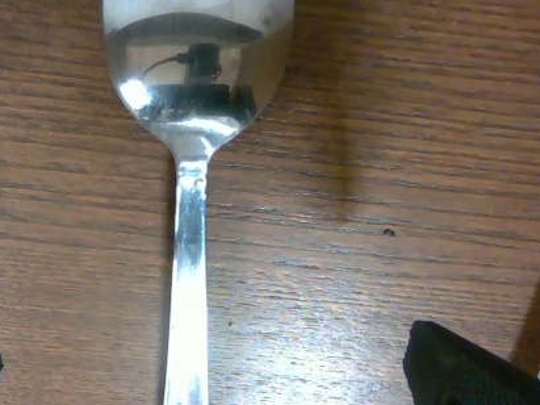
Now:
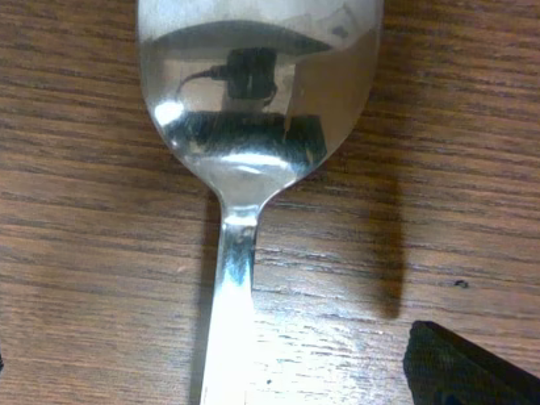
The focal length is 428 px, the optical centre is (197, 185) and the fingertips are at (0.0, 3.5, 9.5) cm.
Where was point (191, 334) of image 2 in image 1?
[161, 282]
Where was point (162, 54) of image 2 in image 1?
[124, 41]
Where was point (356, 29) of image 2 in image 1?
[278, 17]
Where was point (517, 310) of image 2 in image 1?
[438, 255]
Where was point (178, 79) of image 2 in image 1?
[139, 62]
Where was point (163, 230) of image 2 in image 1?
[133, 190]
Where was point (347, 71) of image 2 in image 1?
[271, 50]
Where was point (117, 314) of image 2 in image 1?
[97, 265]
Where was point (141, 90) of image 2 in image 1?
[107, 70]
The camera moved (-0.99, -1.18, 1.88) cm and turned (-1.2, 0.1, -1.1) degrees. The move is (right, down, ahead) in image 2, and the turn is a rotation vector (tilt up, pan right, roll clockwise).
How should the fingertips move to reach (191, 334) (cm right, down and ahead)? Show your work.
Match in image 1: (161, 282)
Lens distortion: small
Without the rotation = (161, 282) rotated by (1.2, -0.1, 1.1) degrees = (159, 272)
Disparity in y = 272 - 334 = -62 px
Pixels from centre = 272 - 185 = 87 px
Depth = (focal length · move down - pixels from centre · move ahead) / disparity = (428 · (-1.18) - 87 · 1.88) / (-62) = (-505.04 - 163.56) / (-62) = -668.6 / (-62) = 10.8 cm
Right of the camera = (x - centre x) · depth / focal length = (191 - 197) · 10.8 / 428 = -0.2 cm
Down from the camera = (y - centre y) · depth / focal length = (334 - 185) · 10.8 / 428 = 3.8 cm
Offset = (right, down, depth) - fingertips = (-0.2, 3.8, 10.8) - (0.0, 3.5, 9.5) = (-0.2, 0.3, 1.3) cm
Between the fingers? maybe
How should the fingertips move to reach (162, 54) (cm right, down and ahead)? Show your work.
Match in image 1: (124, 41)
Lens distortion: small
Without the rotation = (124, 41) rotated by (1.2, -0.1, 1.1) degrees = (126, 30)
Disparity in x = 126 - 162 = -36 px
Pixels from centre = 126 - 197 = -71 px
Depth = (focal length · move right - pixels from centre · move ahead) / disparity = (428 · (-0.99) - (-71) · 1.88) / (-36) = (-423.72 - (-133.48)) / (-36) = -290.24 / (-36) = 8.1 cm
Right of the camera = (x - centre x) · depth / focal length = (162 - 197) · 8.1 / 428 = -0.7 cm
Down from the camera = (y - centre y) · depth / focal length = (54 - 185) · 8.1 / 428 = -2.5 cm
Offset = (right, down, depth) - fingertips = (-0.7, -2.5, 8.1) - (0.0, 3.5, 9.5) = (-0.7, -6.0, -1.4) cm
Between the fingers? no
